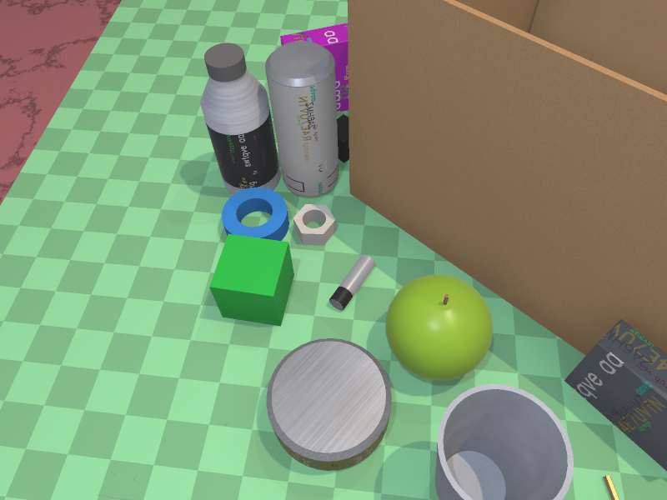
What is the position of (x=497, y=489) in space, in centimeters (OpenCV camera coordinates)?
(10.8, 15.8, 35.8)

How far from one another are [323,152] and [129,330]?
21.5 cm

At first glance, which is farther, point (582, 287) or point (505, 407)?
point (582, 287)

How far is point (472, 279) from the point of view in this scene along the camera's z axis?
453 millimetres

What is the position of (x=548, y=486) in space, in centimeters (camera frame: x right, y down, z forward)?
(11.5, 12.7, 29.2)

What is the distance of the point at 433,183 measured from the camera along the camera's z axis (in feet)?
1.345

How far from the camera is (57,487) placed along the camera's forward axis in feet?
1.218

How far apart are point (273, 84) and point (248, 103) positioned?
1.21 inches

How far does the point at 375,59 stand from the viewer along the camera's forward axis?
367 mm

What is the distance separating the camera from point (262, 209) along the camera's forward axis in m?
0.498

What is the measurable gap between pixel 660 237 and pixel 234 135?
309 mm

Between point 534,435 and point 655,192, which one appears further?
point 534,435

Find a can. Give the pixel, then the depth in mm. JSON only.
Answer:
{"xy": [329, 403], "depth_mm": 362}

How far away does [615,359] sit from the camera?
0.341 m

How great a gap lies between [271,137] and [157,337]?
7.57 inches

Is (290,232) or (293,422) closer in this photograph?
(293,422)

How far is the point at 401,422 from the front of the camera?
0.388 m

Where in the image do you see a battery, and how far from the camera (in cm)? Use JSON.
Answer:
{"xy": [352, 282], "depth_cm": 43.9}

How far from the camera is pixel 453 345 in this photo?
35.5 cm
